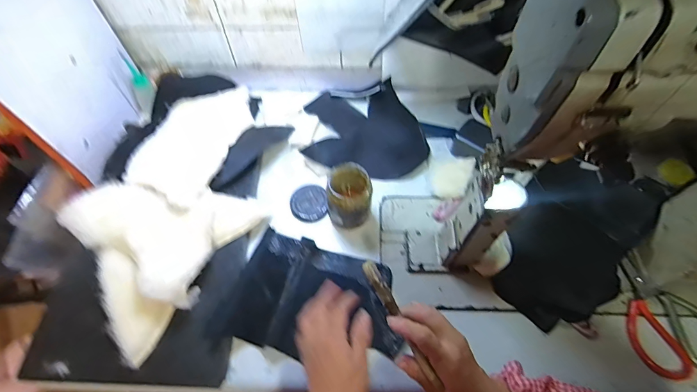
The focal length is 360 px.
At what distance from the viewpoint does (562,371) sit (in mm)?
465

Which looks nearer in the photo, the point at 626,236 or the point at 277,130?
the point at 626,236

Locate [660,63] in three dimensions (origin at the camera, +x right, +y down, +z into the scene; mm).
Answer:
(172, -73, 201)

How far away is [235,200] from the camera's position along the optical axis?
55.6 centimetres

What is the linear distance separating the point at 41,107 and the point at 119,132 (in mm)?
149

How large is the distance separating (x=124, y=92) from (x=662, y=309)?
2.997 feet

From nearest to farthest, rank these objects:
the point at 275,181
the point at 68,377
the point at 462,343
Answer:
the point at 462,343 < the point at 68,377 < the point at 275,181

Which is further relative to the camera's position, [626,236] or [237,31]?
[237,31]

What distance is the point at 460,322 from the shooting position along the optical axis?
506 mm

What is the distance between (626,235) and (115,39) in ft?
2.827

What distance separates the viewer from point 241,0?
59.0 cm

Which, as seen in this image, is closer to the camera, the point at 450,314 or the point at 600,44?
the point at 600,44

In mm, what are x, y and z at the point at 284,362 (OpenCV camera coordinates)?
(-86, 223, 490)

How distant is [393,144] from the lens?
2.128 feet

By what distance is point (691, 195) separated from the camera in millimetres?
441

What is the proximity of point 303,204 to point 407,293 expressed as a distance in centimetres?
21.2

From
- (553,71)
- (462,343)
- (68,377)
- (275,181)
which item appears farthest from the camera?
(275,181)

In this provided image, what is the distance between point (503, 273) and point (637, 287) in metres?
0.183

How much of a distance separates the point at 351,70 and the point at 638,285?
0.573 m

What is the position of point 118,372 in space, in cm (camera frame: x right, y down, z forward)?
(-29.7, 22.8, 47.1)

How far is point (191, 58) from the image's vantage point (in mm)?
690

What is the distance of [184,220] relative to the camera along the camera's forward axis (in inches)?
20.49

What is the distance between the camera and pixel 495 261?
0.514m
